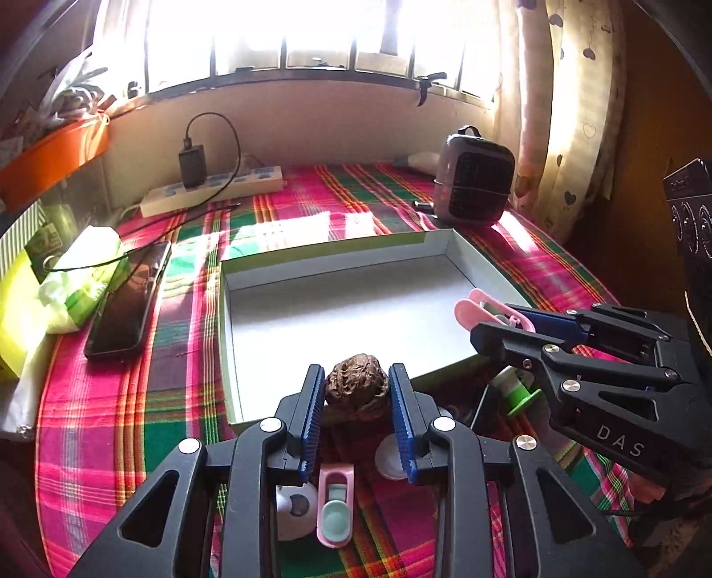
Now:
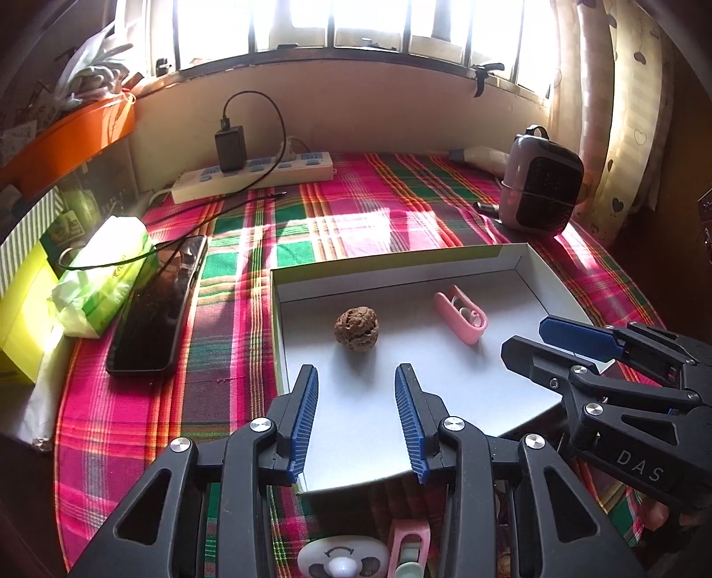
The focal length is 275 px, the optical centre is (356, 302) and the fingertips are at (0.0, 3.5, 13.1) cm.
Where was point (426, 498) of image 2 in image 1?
[355, 446]
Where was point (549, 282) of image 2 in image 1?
[476, 262]
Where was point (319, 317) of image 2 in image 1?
[264, 299]
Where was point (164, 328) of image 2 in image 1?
[134, 316]
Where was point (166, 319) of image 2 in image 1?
[136, 309]
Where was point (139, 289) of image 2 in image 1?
[112, 290]
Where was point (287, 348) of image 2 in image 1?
[234, 325]
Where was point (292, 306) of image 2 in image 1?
[241, 292]
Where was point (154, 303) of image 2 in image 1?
[126, 297]
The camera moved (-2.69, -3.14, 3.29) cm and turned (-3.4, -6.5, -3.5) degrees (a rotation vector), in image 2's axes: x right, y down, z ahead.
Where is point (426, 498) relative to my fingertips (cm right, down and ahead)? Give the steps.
Match in image 1: (355, 446)
Lens distortion: too large to triangulate
Depth by eye ≈ 12.3 cm
Right of the camera ≈ 4.0 cm
Down from the camera ≈ 11.1 cm
Offset = (right, down, depth) - fingertips = (4.0, 11.1, 12.3) - (0.0, 3.5, 13.1) = (4.0, 7.6, -0.8) cm
Between the fingers? no
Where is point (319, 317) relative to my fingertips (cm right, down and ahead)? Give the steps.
Match in image 1: (264, 299)
Lens distortion: small
With the camera's turn undone = (264, 299) rotated by (3.4, 6.5, 3.5) degrees = (298, 278)
Disparity in y = 278 - 317 = -39 px
Pixels from centre = 278 - 302 = -24 px
Depth = (focal length · move down - pixels from centre · move ahead) / disparity = (275 · (-3.14) - (-24) · 3.29) / (-39) = (-863.5 - (-78.96)) / (-39) = -784.54 / (-39) = 20.1 cm
Right of the camera = (x - centre x) · depth / focal length = (319 - 356) · 20.1 / 275 = -2.7 cm
Down from the camera = (y - centre y) · depth / focal length = (317 - 302) · 20.1 / 275 = 1.1 cm
Offset = (right, down, depth) - fingertips = (-2.7, 1.1, 20.1) - (0.0, 3.5, 13.1) = (-2.7, -2.4, 7.0) cm
Between the fingers? no
